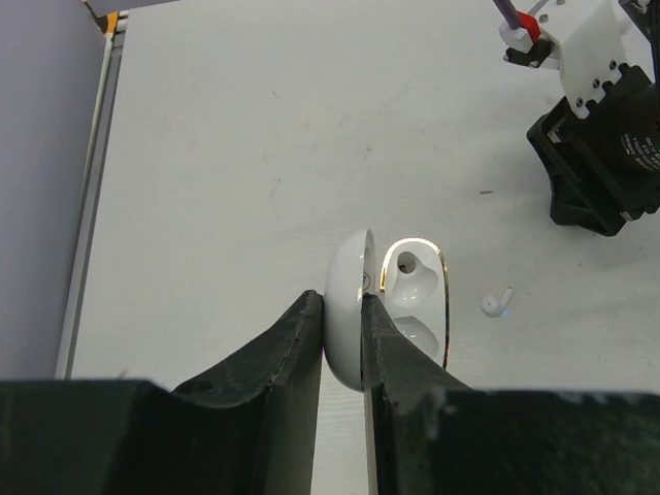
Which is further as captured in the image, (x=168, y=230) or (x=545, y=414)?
(x=168, y=230)

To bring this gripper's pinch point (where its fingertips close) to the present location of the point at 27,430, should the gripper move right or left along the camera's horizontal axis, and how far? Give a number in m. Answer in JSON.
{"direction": "left", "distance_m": 0.026}

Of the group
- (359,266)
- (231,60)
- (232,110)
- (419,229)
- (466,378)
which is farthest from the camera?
(231,60)

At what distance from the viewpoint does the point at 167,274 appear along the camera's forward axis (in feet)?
1.43

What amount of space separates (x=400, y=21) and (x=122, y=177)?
36.3 centimetres

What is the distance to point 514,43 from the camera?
0.28m

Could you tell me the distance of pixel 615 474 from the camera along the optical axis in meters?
0.03

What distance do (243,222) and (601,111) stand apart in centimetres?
31.5

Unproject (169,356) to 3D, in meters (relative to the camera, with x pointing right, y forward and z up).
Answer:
(-0.141, 0.400, -0.096)

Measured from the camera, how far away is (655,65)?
8.84 inches

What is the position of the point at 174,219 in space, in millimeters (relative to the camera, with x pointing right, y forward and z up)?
(-156, 460, 28)

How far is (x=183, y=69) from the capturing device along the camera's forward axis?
548mm

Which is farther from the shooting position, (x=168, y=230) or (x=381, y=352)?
(x=168, y=230)

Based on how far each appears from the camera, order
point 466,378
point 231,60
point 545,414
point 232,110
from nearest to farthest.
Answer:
point 545,414
point 466,378
point 232,110
point 231,60

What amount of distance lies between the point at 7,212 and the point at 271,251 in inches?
9.85

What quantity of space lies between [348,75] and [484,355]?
13.08 inches

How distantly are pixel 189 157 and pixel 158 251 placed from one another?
0.362 feet

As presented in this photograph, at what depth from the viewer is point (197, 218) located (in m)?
0.46

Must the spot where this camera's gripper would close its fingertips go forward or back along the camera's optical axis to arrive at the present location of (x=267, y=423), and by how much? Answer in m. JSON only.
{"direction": "back", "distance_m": 0.090}

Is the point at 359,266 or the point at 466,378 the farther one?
the point at 466,378

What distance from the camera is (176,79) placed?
0.54 meters

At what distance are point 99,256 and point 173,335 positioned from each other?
0.12m

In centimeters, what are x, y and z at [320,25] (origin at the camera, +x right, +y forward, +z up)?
(-1.1, 54.1, 26.8)

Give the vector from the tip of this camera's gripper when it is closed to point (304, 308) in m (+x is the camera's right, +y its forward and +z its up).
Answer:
(-0.011, -0.026, 0.002)

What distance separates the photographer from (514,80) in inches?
18.13

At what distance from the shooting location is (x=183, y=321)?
0.41 meters

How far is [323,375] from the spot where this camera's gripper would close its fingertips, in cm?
23.6
